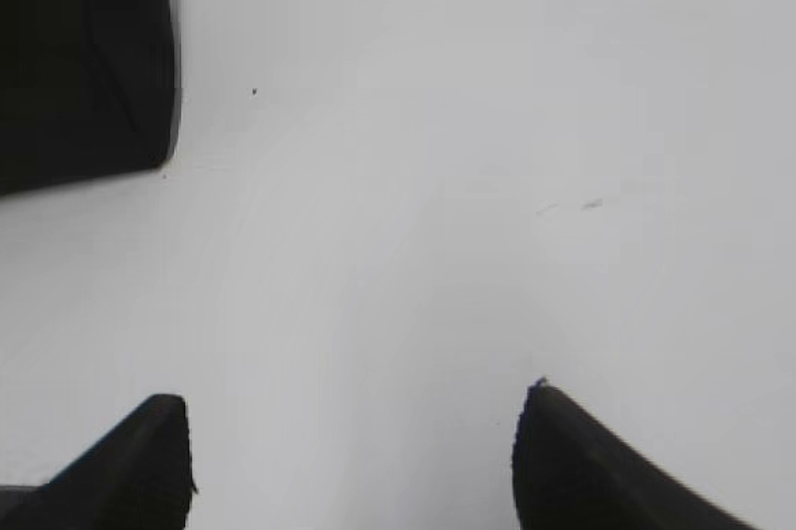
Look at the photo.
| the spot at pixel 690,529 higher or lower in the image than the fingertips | lower |
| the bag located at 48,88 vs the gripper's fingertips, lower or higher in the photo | higher |
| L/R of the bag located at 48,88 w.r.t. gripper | left |
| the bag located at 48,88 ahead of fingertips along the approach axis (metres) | 0.26 |
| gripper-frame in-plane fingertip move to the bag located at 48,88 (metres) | 0.15 to the left, 0.03 up |
